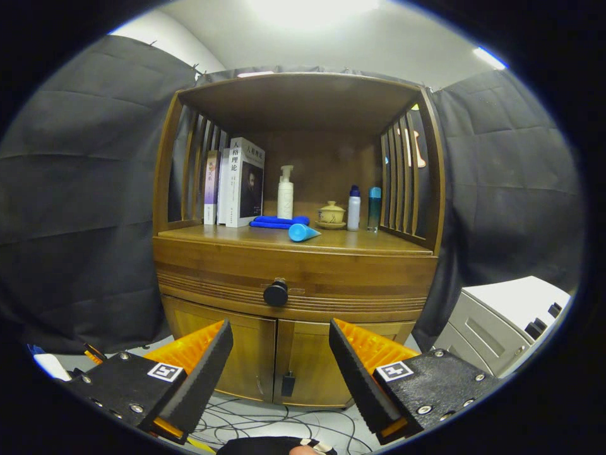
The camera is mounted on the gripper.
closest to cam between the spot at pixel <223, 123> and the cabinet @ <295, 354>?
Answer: The cabinet @ <295, 354>.
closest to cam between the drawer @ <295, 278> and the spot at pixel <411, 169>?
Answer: The drawer @ <295, 278>.
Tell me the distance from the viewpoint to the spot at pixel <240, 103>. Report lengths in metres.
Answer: 0.42 m.
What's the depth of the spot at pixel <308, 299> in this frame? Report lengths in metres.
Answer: 0.32 m.
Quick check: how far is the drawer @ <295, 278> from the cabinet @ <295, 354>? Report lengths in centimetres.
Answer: 20 cm.
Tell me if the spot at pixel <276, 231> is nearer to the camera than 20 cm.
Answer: No.
